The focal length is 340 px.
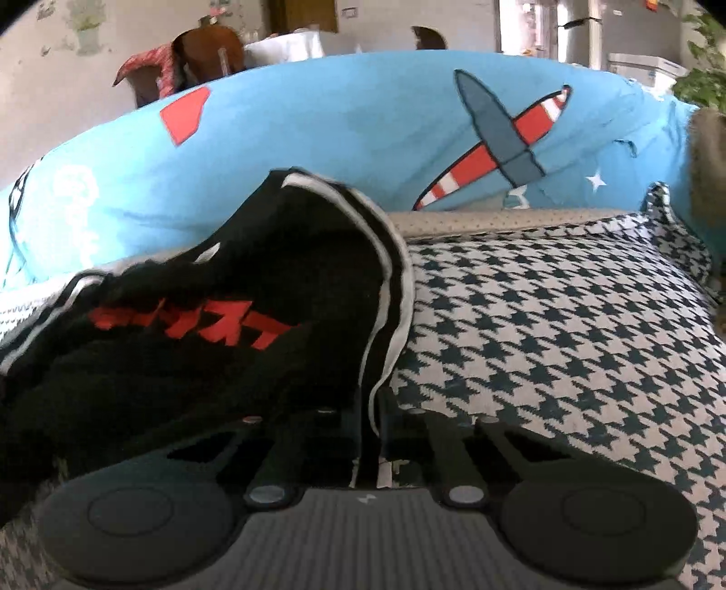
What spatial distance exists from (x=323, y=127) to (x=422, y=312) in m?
0.188

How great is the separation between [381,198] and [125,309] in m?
0.244

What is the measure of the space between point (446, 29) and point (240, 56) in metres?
2.921

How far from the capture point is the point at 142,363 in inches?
7.18

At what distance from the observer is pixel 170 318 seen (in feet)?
0.722

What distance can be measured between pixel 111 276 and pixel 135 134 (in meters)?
0.156

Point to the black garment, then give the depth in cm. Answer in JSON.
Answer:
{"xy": [218, 326], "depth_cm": 21.2}

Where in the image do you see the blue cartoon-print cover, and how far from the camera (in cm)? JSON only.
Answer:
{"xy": [345, 136], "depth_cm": 27.1}

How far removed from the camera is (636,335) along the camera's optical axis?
0.574ft

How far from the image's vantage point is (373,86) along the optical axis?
0.824 feet

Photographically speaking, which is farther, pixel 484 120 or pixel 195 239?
pixel 195 239

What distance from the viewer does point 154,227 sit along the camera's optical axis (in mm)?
302

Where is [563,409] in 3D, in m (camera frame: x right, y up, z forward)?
(0.104, -0.050, 0.151)

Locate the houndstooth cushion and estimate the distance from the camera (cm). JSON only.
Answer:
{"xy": [567, 326], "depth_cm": 19.1}

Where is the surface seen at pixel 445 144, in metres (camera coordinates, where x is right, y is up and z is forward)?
(0.072, 0.154, 0.272)

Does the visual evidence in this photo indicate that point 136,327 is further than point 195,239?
No

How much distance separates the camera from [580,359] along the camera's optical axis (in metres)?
0.171

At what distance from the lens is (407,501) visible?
0.180ft

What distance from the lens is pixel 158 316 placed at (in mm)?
220
